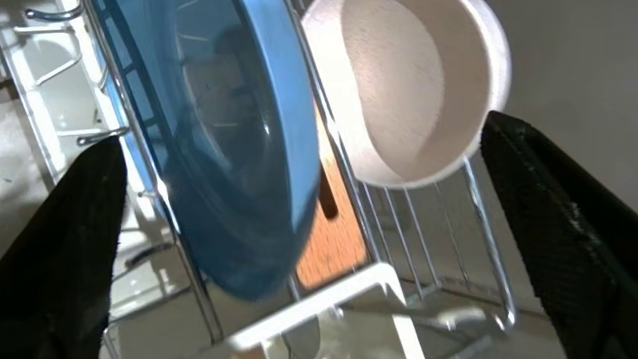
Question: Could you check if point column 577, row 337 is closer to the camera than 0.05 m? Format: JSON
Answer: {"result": false}

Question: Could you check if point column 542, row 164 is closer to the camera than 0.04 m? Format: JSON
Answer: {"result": false}

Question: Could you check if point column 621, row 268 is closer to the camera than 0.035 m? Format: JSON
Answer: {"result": false}

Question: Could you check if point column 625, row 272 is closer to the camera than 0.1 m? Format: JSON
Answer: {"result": true}

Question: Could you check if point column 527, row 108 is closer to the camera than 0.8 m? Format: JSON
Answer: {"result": true}

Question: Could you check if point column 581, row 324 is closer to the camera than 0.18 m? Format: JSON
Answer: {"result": true}

